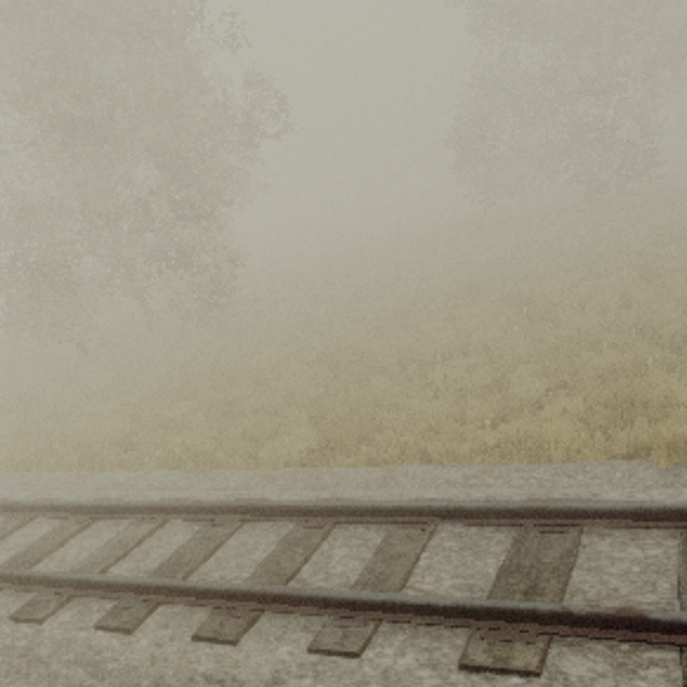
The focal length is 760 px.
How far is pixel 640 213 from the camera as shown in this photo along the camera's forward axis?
25.9 meters

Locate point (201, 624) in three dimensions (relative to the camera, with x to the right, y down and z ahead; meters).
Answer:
(-1.19, 2.36, 6.06)

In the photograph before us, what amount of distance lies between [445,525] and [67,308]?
15.7 m

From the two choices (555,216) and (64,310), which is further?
(555,216)

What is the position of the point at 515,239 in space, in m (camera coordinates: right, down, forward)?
(6.01, -3.51, 27.29)

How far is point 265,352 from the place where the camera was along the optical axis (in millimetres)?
16415

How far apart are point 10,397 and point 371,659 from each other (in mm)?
15669

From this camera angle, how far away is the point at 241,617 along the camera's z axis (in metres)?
6.03

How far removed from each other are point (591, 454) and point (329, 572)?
146 inches

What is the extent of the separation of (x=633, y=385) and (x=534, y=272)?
446 inches

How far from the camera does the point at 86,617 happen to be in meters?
6.66

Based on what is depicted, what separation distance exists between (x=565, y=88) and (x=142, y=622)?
27178 mm

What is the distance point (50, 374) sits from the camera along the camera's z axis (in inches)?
778

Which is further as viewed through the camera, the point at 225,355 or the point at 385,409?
the point at 225,355

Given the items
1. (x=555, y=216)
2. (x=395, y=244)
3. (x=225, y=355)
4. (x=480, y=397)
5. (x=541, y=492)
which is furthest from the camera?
(x=395, y=244)

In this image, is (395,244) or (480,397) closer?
(480,397)

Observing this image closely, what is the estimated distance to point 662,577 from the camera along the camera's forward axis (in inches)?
220

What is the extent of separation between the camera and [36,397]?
17744 mm

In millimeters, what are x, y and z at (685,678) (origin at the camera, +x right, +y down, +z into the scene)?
(2055, 2031, 4436)

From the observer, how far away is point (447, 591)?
5.95 meters

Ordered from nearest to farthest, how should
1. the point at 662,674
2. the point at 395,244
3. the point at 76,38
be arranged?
the point at 662,674, the point at 76,38, the point at 395,244

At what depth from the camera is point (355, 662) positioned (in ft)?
17.3
